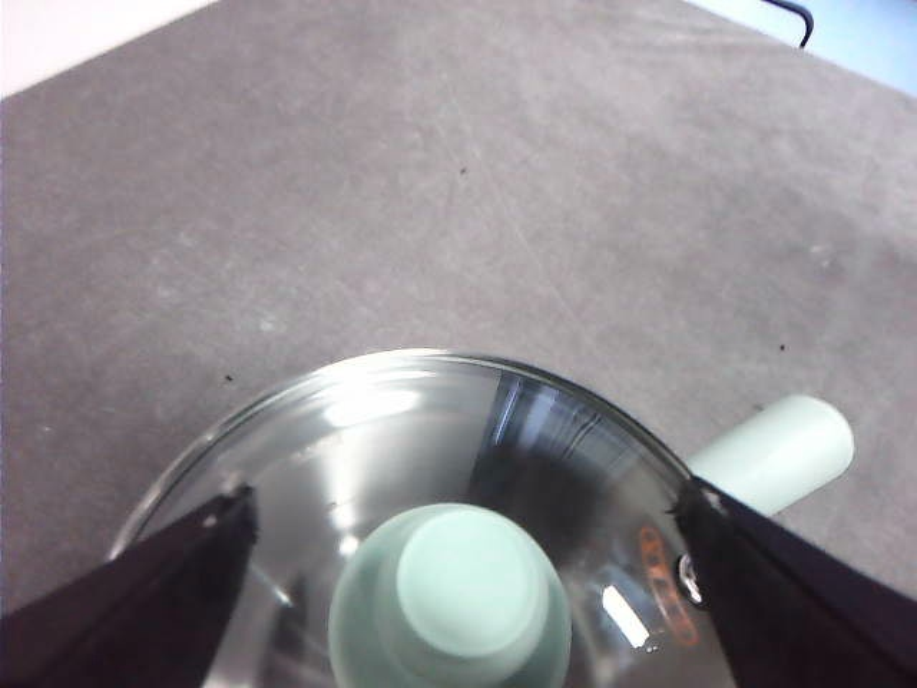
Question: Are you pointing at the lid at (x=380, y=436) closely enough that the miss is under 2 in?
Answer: Yes.

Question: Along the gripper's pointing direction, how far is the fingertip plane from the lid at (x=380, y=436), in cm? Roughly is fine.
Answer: Ignoring sideways offset, the lid at (x=380, y=436) is ahead of the fingertips along the approach axis by 5 cm.

